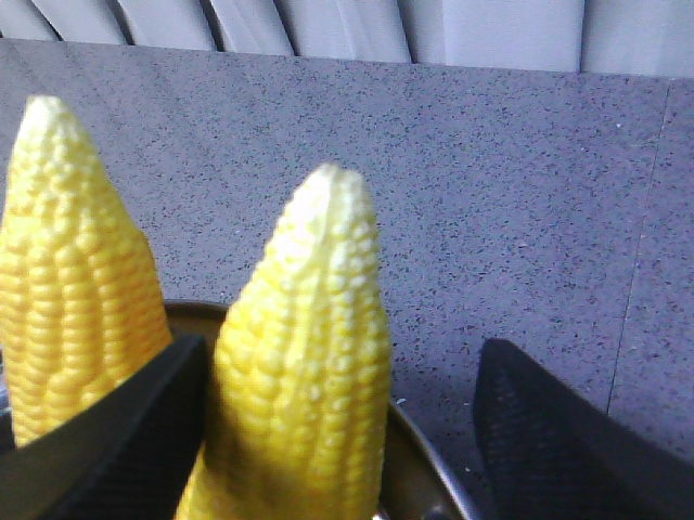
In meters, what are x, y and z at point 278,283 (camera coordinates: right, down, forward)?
(-0.014, 0.008, 0.107)

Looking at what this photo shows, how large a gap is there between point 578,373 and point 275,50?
1.302ft

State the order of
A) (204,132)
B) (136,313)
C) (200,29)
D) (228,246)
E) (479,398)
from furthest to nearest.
1. (200,29)
2. (204,132)
3. (228,246)
4. (136,313)
5. (479,398)

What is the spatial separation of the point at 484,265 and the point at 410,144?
0.405 feet

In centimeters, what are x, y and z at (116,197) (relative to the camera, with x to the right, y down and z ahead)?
(-6.2, -1.2, 14.5)

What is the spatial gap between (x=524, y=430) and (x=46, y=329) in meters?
0.12

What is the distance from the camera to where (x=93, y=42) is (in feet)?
2.08

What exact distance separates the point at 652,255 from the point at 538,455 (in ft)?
0.81

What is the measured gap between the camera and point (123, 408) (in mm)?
86

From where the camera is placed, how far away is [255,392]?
110 mm

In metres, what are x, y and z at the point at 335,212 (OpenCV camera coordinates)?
(-0.002, -0.006, 0.104)

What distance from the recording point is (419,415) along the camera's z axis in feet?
0.92

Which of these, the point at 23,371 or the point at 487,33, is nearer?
the point at 23,371

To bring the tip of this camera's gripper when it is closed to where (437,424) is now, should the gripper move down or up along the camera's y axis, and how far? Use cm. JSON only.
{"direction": "down", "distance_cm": 6.2}

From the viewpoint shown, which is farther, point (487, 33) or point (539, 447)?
point (487, 33)

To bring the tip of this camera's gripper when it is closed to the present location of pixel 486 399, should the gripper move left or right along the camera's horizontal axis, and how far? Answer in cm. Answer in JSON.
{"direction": "right", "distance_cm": 3.2}

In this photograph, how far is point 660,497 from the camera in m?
0.06

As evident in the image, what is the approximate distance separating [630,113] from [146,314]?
347mm

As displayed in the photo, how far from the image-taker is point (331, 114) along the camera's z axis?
1.472 ft

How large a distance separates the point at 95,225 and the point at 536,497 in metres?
0.12

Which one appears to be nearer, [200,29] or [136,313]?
[136,313]

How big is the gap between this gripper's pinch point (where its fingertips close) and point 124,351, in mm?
65

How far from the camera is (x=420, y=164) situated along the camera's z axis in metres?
0.39

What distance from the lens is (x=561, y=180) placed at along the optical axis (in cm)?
34.9

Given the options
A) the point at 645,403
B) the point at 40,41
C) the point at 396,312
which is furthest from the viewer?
the point at 40,41

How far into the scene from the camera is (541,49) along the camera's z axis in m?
0.40

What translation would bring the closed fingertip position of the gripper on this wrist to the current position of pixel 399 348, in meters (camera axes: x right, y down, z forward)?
(0.029, 0.030, 0.186)
